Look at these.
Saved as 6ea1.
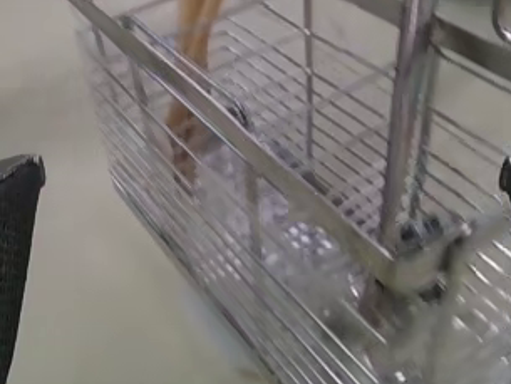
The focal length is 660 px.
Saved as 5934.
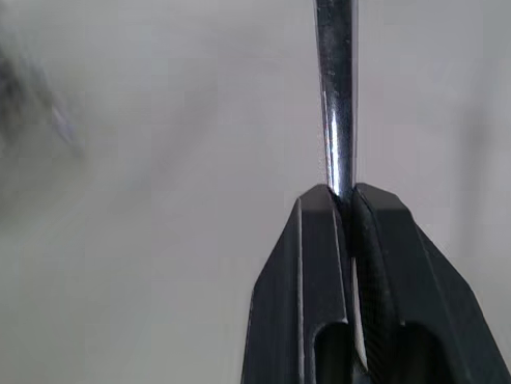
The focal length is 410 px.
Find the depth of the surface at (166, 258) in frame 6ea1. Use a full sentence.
Along the camera's viewing axis, the surface at (166, 258) in frame 6ea1 is 33.1cm out.
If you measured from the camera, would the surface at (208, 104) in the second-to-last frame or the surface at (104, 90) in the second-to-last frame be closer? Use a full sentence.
Of the surface at (208, 104) in the second-to-last frame and the surface at (104, 90) in the second-to-last frame, the lower depth value goes to the surface at (208, 104) in the second-to-last frame.
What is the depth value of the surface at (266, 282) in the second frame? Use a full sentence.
Seen from the camera, the surface at (266, 282) in the second frame lies at a depth of 6.8cm.
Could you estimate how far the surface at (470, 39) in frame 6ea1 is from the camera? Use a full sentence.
The picture puts the surface at (470, 39) in frame 6ea1 at a depth of 19.1cm.
